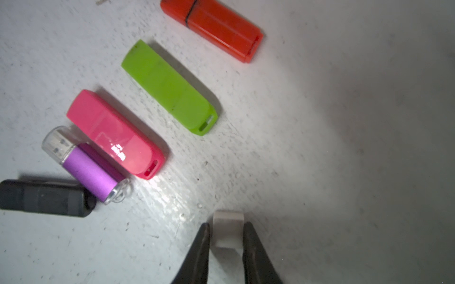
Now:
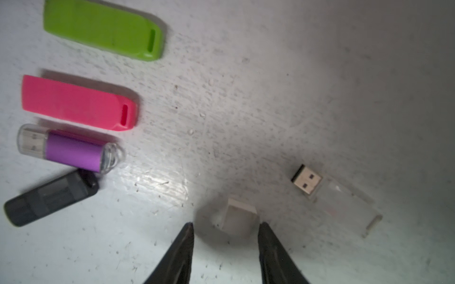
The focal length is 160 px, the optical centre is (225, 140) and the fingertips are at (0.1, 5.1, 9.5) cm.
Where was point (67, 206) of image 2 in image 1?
[56, 215]
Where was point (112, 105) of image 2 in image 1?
[145, 155]
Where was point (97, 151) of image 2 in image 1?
[111, 183]
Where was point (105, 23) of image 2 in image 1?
[174, 89]
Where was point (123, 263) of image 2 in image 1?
out of view
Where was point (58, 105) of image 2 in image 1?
[98, 129]
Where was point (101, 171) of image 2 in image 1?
[104, 201]
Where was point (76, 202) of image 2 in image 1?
[66, 215]
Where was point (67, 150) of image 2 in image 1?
[85, 168]
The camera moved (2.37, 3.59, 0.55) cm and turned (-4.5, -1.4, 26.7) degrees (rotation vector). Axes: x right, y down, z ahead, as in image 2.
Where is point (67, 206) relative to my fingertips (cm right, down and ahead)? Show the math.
Same point in image 1: (56, 215)
Lens distortion: small
With the camera's turn undone = (56, 215) rotated by (4.5, 1.4, -26.7) degrees = (117, 261)
Shift in y = 261 - 206 = 55 px
Pixels from centre = 261 - 140 = 121 px
Depth = (focal length * move down - pixels from centre * move ahead) / shift = (160 * 3.59 - 121 * 0.55) / 55 = (574.4 - 66.55) / 55 = 507.85 / 55 = 9.2 cm
Right of the camera: about -9.2 cm
Down from the camera: about 3.6 cm
From the fingertips = (right, down, depth) - fingertips = (-9.2, 3.6, 9.2) - (0.1, 5.1, 9.5) = (-9.3, -1.5, -0.3) cm
Is that point where the fingertips would close? no
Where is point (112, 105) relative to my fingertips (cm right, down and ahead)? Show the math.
Same point in image 1: (145, 155)
Lens distortion: small
With the camera's turn undone = (145, 155) rotated by (4.5, 1.4, -26.7) degrees = (163, 175)
Shift in y = 175 - 105 = 70 px
Pixels from centre = 175 - 140 = 35 px
Depth = (focal length * move down - pixels from centre * move ahead) / shift = (160 * 3.59 - 35 * 0.55) / 70 = (574.4 - 19.25) / 70 = 555.15 / 70 = 7.9 cm
Right of the camera = (x - centre x) * depth / focal length = (112 - 225) * 7.9 / 160 = -5.6 cm
Down from the camera = (y - centre y) * depth / focal length = (105 - 140) * 7.9 / 160 = -1.7 cm
From the fingertips = (right, down, depth) - fingertips = (-5.6, -1.7, 7.9) - (0.1, 5.1, 9.5) = (-5.7, -6.8, -1.6) cm
Is that point where the fingertips would close? no
